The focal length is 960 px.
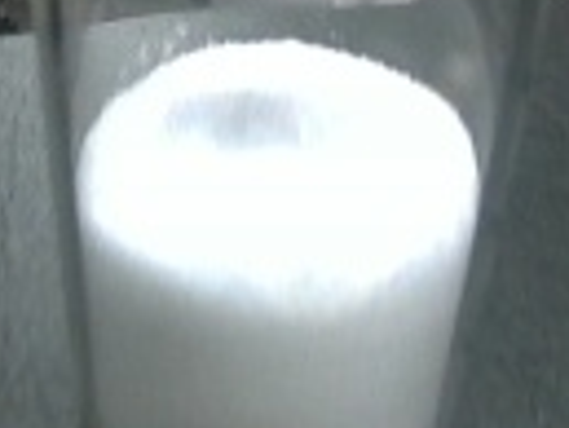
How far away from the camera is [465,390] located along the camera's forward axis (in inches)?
6.27

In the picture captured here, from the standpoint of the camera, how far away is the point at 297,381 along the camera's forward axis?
4.60 inches

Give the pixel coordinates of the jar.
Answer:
[284,262]

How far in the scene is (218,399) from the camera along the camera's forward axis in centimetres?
11.9

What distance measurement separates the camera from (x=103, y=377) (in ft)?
0.423

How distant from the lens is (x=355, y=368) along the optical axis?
11.8 centimetres

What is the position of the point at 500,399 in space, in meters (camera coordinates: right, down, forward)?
(0.036, 0.030, 0.159)

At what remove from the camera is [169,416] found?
4.85 inches

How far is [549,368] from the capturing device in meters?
0.164

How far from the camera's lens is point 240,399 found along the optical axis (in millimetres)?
118
